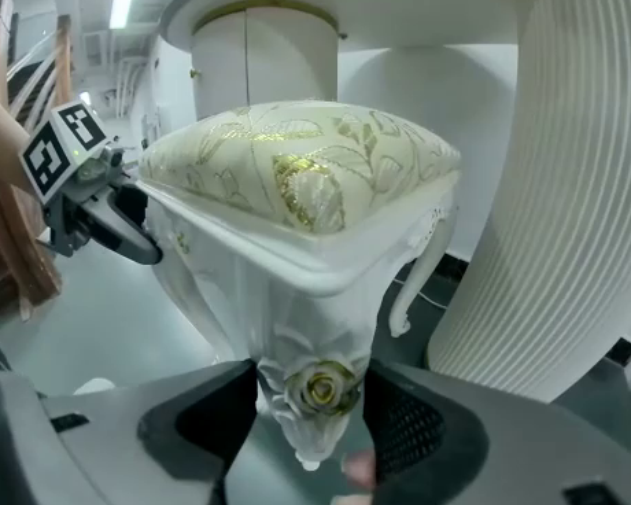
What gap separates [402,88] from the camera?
0.389 m

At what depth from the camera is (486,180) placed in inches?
14.74

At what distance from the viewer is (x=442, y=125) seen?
381 mm

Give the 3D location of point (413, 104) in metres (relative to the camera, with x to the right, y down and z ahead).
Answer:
(0.226, -0.342, 0.396)

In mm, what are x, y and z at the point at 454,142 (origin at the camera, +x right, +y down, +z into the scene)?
(310, -248, 382)

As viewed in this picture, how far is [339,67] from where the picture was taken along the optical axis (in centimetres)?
44.8

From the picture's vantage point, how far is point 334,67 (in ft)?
1.539

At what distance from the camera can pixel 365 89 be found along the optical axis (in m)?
0.444

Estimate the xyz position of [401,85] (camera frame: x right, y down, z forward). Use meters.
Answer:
(0.198, -0.388, 0.387)

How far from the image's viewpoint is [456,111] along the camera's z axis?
1.137ft

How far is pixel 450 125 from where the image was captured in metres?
0.369

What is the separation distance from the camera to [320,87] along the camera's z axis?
1.649 ft
